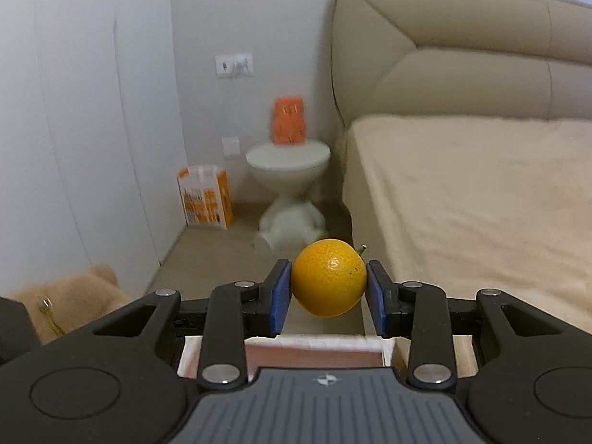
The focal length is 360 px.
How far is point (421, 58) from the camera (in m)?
1.285
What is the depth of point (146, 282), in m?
1.241
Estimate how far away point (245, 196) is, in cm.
173.5
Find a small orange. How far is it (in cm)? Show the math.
Position in the image: (329, 272)
Opposite edges: (301, 304), (355, 250)
Span in the image = √((355 − 301)² + (304 − 250)²) = 76 px
True span ≈ 2.8 cm
Depth = focal length × true span ÷ span in the image = 360 × 2.8 ÷ 76 = 13.3 cm
